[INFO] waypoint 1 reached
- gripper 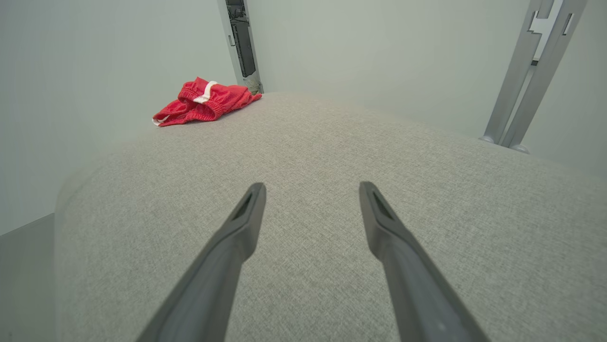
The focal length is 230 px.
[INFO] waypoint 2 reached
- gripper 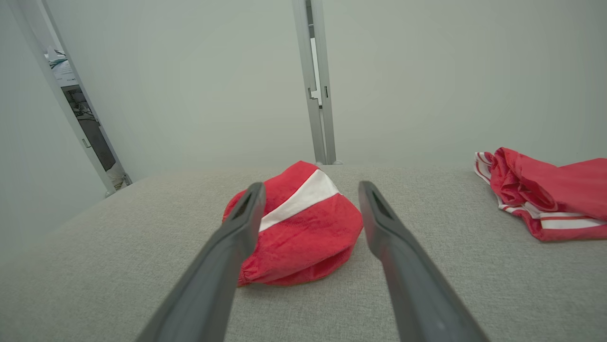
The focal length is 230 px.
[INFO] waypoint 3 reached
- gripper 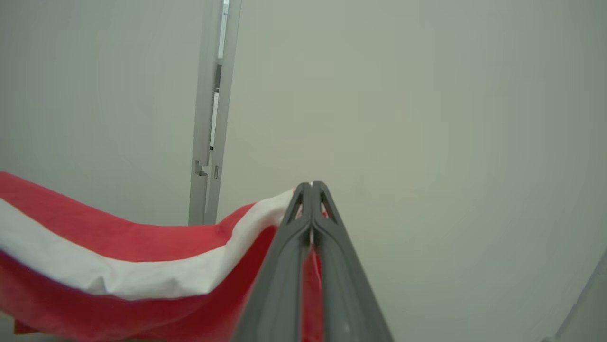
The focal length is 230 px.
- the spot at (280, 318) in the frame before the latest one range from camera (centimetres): 23
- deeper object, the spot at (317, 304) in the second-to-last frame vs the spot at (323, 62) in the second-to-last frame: spot at (323, 62) in the second-to-last frame
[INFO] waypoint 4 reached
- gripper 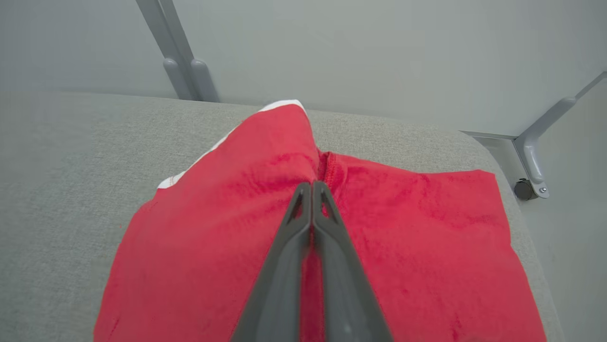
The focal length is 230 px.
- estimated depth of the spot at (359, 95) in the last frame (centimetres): 62
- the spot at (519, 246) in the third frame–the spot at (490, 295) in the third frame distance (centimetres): 14
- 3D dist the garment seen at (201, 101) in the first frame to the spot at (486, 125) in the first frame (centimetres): 64
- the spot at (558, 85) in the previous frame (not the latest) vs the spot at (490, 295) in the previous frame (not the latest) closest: spot at (558, 85) in the previous frame (not the latest)
